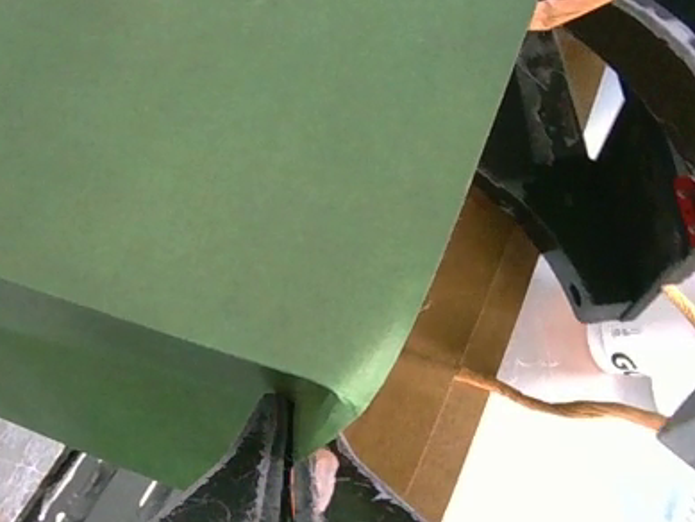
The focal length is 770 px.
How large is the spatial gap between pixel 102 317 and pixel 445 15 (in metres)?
0.081

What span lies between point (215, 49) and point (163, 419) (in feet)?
0.238

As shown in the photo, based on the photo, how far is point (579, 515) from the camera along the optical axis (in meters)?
0.582

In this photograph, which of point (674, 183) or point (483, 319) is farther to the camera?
point (483, 319)

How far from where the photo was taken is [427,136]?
0.432 ft

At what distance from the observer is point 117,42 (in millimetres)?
142

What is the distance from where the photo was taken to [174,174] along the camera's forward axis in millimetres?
129

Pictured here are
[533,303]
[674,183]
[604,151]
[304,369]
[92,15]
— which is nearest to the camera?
[304,369]

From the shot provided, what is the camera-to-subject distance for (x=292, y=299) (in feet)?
0.391

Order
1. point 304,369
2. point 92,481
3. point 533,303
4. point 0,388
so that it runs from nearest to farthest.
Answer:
1. point 304,369
2. point 0,388
3. point 92,481
4. point 533,303

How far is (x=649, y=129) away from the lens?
0.208 meters

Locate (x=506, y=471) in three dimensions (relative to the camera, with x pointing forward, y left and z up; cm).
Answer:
(53.2, -10.9, -14.5)

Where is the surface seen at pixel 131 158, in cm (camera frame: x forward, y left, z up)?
(13.1, 3.7, 1.7)

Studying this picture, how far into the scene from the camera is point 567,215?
241 mm

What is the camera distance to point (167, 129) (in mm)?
133

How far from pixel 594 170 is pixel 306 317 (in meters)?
0.154

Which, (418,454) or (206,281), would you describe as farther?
(418,454)

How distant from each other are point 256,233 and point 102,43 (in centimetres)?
5.0

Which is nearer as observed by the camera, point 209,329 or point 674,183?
point 209,329

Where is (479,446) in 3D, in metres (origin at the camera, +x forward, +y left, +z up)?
(0.516, -0.088, -0.124)

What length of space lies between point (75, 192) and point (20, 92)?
0.080 feet

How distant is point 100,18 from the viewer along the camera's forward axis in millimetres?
144

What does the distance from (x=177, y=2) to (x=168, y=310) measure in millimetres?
62
